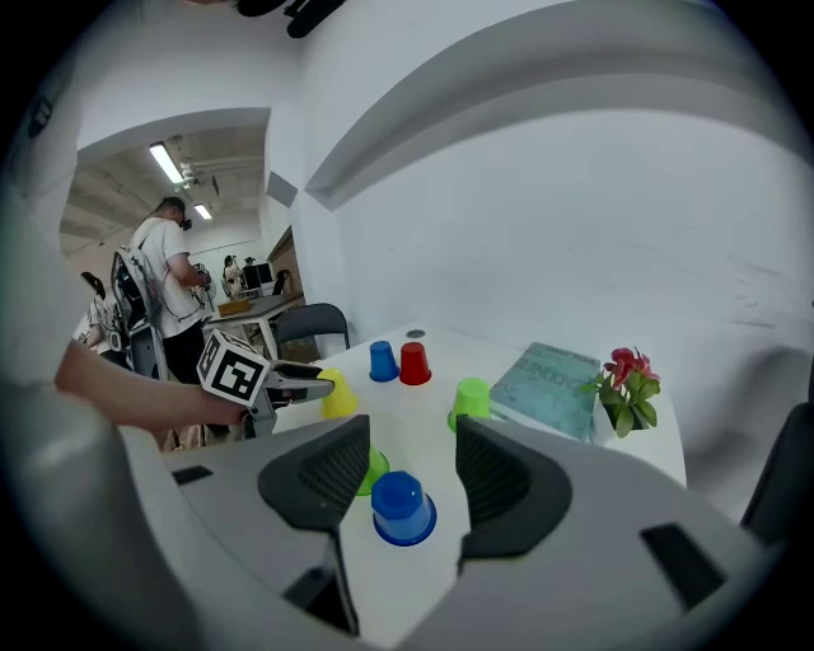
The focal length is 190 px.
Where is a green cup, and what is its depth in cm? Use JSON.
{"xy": [473, 392], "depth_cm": 26.1}
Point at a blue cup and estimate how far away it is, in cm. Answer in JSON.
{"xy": [383, 363], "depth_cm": 41.5}
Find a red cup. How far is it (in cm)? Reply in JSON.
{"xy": [416, 374], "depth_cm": 39.9}
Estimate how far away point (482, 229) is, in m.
0.458
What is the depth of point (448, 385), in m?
0.391
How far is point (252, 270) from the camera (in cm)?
326.7
